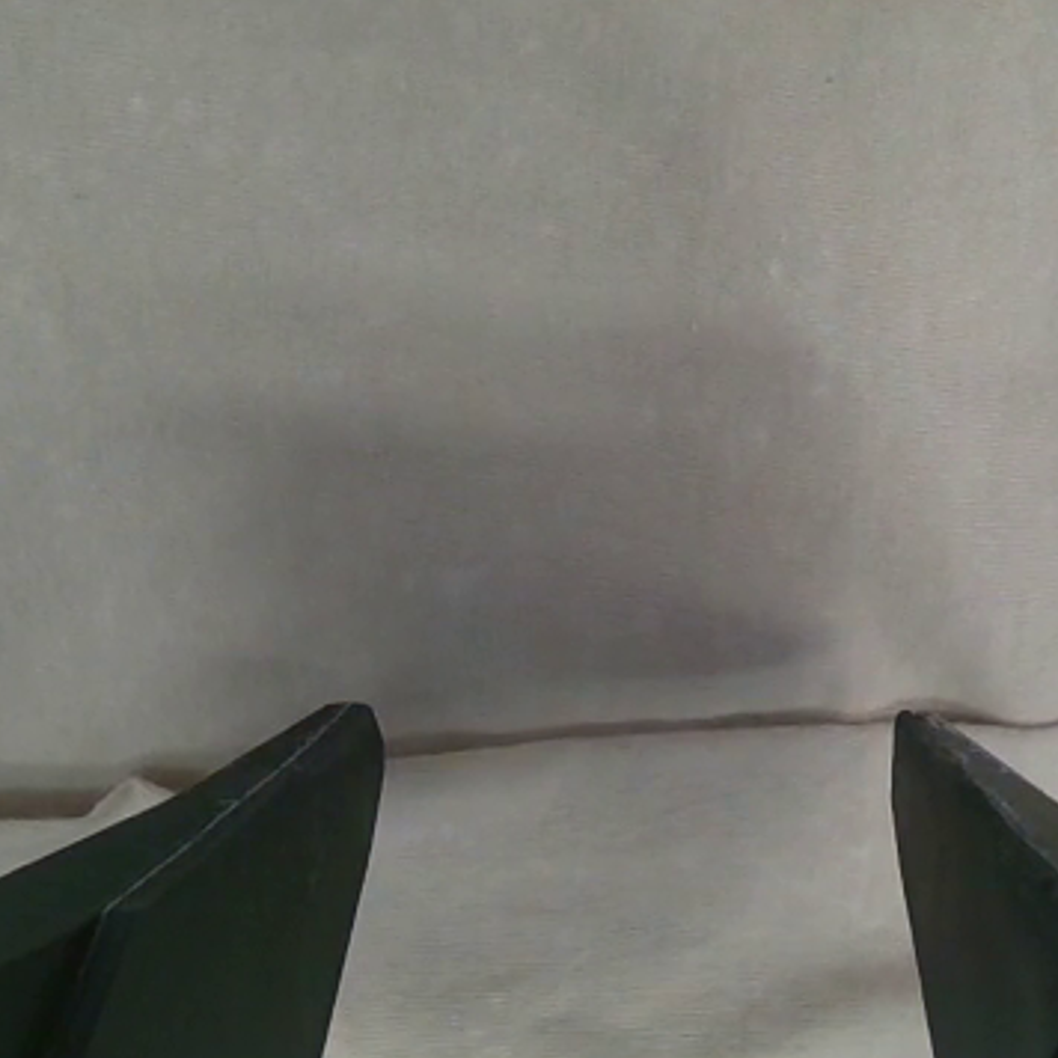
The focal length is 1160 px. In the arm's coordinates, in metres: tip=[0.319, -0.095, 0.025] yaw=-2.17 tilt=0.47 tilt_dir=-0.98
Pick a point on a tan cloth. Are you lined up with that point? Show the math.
Tan cloth: pixel (563, 325)
Spot straight below the gripper: (616, 672)
Gap right in the picture ≈ -0.006 m
Gap up in the picture ≈ 0.049 m
Picture right, in the arm's axes = (cos(yaw), sin(yaw)) = (cos(-2.17), sin(-2.17)) = (-0.564, -0.826)
Picture up, in the arm's axes = (-sin(yaw), cos(yaw)) = (0.826, -0.564)
Move = gap right · picture right + gap up · picture up = -0.006 · (-0.564, -0.826) + 0.049 · (0.826, -0.564) = (0.044, -0.023) m
Target = tip + move = (0.319, -0.095) + (0.044, -0.023) = (0.363, -0.118) m
Length of the move = √(0.044² + (-0.023)²) = 0.050 m
Lined up (within 0.02 m)? 0.050 ≥ 0.02, so no
